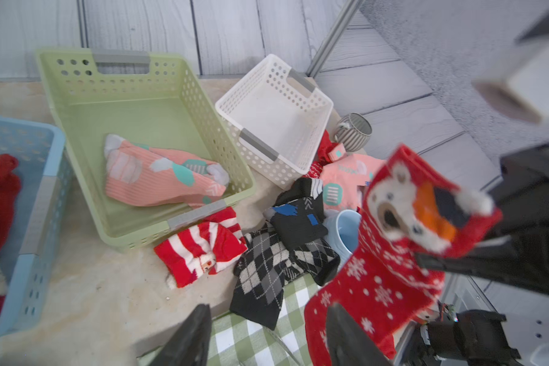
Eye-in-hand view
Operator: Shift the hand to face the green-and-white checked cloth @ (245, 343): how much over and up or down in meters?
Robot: left 0.026 m; down 0.219 m
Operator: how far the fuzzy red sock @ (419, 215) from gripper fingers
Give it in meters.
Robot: 0.105 m
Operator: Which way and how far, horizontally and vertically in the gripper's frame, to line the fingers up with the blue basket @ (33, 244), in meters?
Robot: left 0.214 m; down 0.037 m
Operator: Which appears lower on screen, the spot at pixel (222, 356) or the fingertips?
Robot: the spot at pixel (222, 356)
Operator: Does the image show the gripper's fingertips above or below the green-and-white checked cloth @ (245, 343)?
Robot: above
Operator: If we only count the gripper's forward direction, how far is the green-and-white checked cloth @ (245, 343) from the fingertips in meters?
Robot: 0.106 m
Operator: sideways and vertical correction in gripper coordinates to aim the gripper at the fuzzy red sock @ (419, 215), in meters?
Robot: right 0.094 m; up 0.022 m
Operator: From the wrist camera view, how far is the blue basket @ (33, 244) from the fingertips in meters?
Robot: 0.234 m
